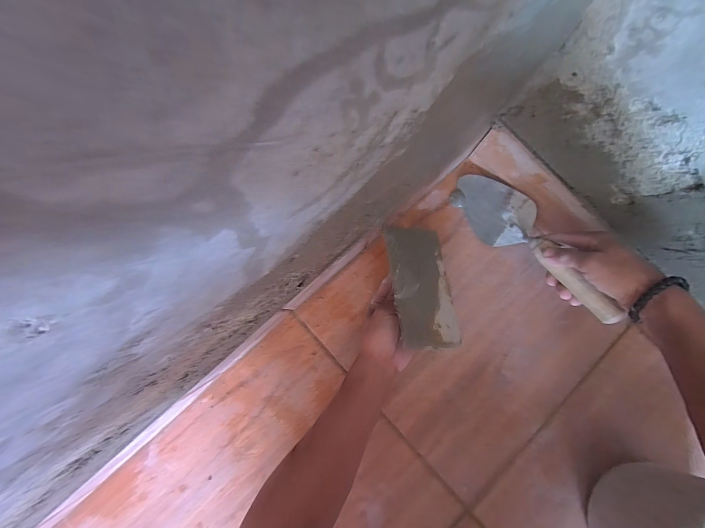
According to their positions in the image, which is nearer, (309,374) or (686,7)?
(686,7)

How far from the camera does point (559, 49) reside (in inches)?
11.46

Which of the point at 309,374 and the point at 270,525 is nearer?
the point at 270,525

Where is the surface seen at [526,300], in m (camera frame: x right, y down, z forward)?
(0.274, 0.057, 0.467)

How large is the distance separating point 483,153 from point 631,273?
0.841 ft

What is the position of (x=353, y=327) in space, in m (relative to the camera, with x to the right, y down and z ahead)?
(0.002, 0.097, 0.453)

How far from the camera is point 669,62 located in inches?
9.61

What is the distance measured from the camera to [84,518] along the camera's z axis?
38.4 cm

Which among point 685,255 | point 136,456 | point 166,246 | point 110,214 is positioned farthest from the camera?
point 136,456

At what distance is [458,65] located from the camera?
0.146 meters

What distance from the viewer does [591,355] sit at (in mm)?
457

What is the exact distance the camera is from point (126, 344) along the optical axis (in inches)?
4.68

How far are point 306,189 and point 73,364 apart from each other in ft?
0.342

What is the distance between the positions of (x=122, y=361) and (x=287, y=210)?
0.099 meters

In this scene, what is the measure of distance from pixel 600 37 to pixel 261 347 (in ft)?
1.674

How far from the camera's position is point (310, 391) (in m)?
0.428

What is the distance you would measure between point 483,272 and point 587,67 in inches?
10.91

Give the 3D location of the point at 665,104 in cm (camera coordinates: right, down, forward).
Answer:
(28.0, -14.2, 26.5)

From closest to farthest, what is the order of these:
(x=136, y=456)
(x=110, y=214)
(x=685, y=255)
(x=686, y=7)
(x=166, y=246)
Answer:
(x=110, y=214)
(x=166, y=246)
(x=686, y=7)
(x=685, y=255)
(x=136, y=456)

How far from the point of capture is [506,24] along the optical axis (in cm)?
14.6

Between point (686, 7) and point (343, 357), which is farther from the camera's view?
point (343, 357)

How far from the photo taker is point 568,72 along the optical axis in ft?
0.996

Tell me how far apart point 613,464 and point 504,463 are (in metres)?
0.155
